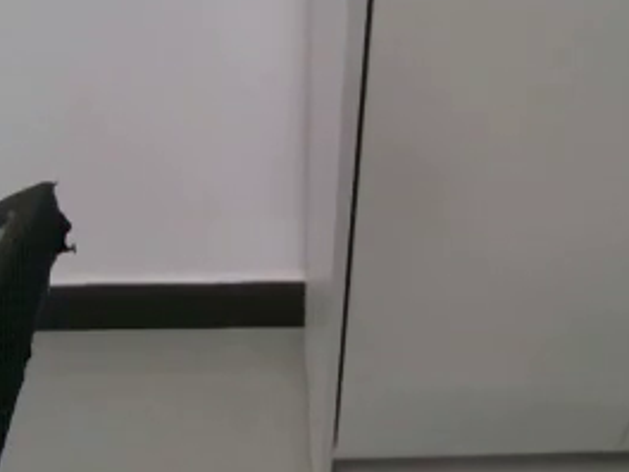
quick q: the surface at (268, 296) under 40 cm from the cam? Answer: nope
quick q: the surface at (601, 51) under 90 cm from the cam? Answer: yep
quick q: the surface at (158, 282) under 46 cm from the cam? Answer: nope
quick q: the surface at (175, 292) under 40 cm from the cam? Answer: nope
